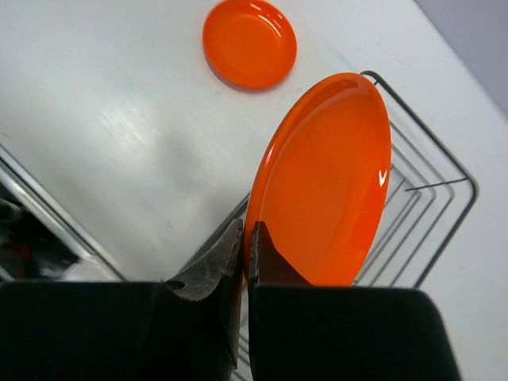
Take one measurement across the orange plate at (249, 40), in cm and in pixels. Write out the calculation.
Actual span ≈ 15.1 cm
Opposite edges: (203, 44), (296, 44)
Span in pixels = 296 − 203 = 93 px
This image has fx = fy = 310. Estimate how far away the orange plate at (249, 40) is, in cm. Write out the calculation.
Distance = focal length × actual span / span in pixels = 310 × 15.1 / 93 = 50.3 cm
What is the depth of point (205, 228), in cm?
45.7
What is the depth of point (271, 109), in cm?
50.2
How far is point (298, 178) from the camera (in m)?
0.18
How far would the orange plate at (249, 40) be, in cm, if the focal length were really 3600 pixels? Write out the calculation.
Distance = focal length × actual span / span in pixels = 3600 × 15.1 / 93 = 584.5 cm
